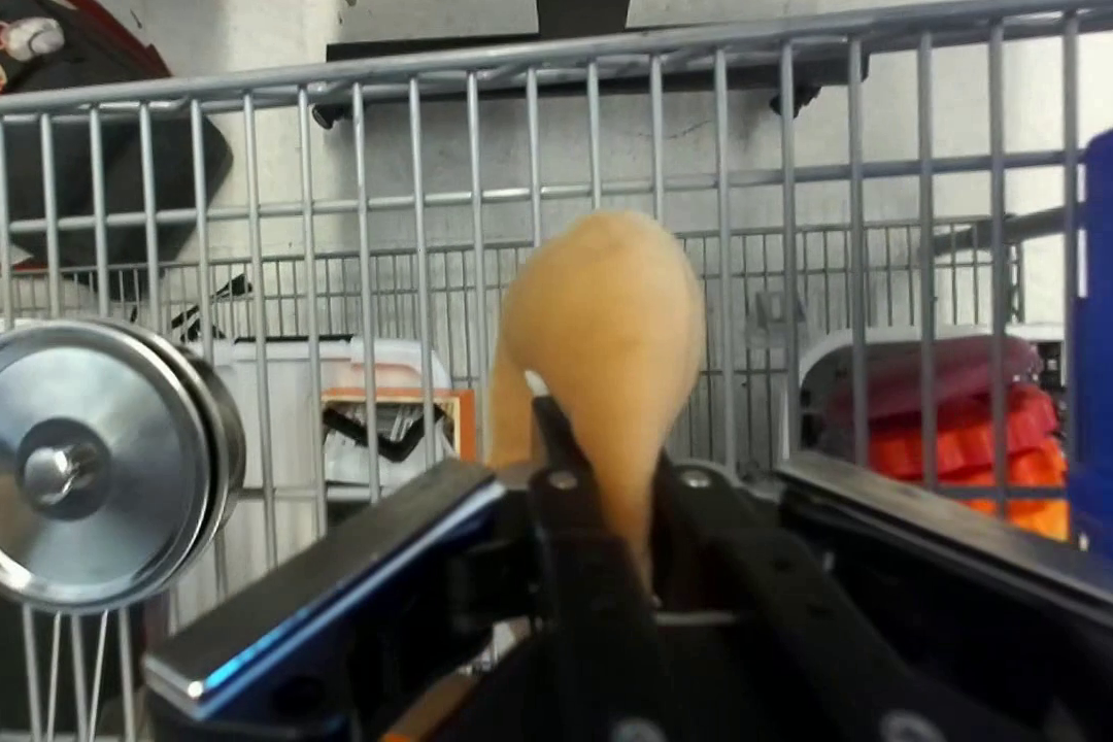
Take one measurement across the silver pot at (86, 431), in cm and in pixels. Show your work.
Actual size ≈ 9.7 cm
Opposite edges: (78, 613), (98, 320)
Size in pixels = √((98 - 78)² + (613 - 320)²) = 294 px
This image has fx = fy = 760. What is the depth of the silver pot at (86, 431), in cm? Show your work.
Distance from the camera = focal length · actual size / size in pixels = 760 · 9.7 / 294 = 25.1 cm
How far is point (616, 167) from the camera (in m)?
0.927
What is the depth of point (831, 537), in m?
0.116
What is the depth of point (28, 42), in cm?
82.6
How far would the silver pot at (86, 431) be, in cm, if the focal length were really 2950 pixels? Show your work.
Distance from the camera = focal length · actual size / size in pixels = 2950 · 9.7 / 294 = 97.3 cm
